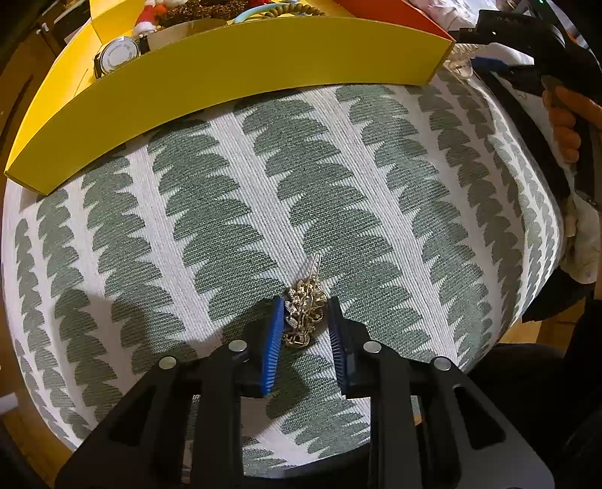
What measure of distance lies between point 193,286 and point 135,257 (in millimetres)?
37

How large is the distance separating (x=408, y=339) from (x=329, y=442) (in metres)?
0.07

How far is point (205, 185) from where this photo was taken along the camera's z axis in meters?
0.10

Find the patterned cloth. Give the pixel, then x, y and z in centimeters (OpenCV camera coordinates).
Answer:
(211, 196), at (-4.4, -2.4, 10.5)

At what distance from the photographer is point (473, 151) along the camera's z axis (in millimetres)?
128

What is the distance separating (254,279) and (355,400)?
83mm

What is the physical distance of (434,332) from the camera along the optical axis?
11.0cm

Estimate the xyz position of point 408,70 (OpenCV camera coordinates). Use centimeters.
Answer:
(7.6, -12.6, 11.9)

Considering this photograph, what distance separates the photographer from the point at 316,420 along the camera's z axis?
9.5cm

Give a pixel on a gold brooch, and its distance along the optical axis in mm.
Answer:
(304, 316), 105 mm

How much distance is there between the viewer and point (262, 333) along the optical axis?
3.35 inches

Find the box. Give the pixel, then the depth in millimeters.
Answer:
(233, 71), 98 millimeters

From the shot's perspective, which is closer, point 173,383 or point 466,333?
point 173,383

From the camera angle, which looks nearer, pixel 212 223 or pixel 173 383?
pixel 173 383

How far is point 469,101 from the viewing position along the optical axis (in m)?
0.14

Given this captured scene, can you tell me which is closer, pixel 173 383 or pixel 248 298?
pixel 173 383

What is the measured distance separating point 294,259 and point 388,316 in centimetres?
5.6

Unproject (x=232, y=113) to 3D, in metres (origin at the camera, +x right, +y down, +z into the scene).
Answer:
(-0.038, -0.073, 0.109)

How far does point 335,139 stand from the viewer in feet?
0.37

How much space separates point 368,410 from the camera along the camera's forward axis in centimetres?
10.1

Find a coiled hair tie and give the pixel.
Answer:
[289, 8]

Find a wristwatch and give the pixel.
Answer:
(117,55)
